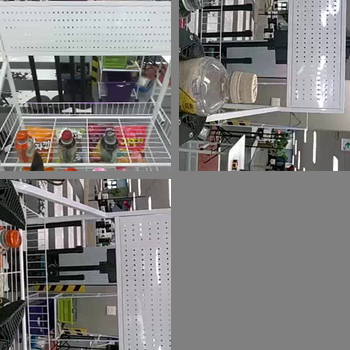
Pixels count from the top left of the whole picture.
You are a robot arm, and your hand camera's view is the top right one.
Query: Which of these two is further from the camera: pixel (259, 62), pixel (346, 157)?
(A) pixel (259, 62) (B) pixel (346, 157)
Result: (B)
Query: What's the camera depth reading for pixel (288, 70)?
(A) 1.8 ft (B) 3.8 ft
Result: (A)
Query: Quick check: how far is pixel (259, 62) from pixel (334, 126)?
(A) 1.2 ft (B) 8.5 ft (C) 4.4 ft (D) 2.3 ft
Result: (C)
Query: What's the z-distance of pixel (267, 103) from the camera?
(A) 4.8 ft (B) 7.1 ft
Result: (B)
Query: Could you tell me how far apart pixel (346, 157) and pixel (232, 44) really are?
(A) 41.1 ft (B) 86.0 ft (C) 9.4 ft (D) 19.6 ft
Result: (C)
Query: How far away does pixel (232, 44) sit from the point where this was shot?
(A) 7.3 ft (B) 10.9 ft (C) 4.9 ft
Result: (C)
